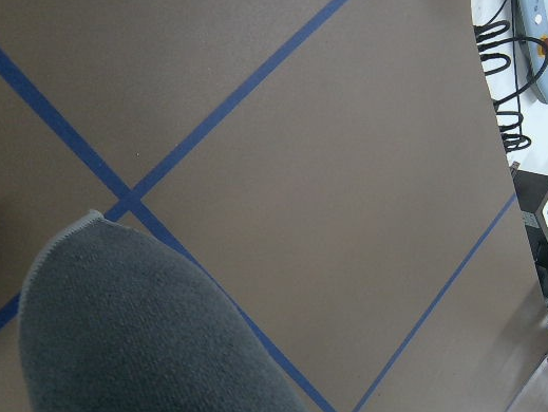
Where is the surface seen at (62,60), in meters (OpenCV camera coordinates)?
(-0.129, -0.089, 0.303)

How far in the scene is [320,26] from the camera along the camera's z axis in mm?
412

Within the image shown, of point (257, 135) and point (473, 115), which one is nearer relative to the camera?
point (257, 135)

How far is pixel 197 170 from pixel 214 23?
10.8 cm

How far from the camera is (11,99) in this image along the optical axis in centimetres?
29.2

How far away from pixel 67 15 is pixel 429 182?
41.1 centimetres

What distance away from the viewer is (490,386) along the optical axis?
805 mm

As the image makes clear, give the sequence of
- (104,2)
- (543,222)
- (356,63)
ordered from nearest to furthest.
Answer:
1. (104,2)
2. (356,63)
3. (543,222)

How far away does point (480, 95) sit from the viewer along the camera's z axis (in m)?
0.581

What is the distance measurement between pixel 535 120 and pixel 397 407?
0.581 metres

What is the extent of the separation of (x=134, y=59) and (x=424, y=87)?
31.4cm

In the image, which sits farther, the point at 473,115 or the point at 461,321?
the point at 461,321

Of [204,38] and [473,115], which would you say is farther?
[473,115]

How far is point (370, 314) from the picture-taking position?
555 mm

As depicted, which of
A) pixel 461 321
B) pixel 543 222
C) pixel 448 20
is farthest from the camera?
pixel 543 222

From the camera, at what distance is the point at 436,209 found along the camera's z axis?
1.915 ft

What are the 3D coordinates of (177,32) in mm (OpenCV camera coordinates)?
(-66, -120, 340)

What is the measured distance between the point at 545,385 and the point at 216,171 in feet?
2.978

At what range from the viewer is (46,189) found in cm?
31.6

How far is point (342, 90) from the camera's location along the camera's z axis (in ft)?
1.459

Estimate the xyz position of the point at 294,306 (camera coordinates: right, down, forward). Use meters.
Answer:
(0.020, 0.098, 0.477)

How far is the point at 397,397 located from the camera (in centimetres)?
63.5

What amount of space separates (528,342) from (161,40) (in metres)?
0.824
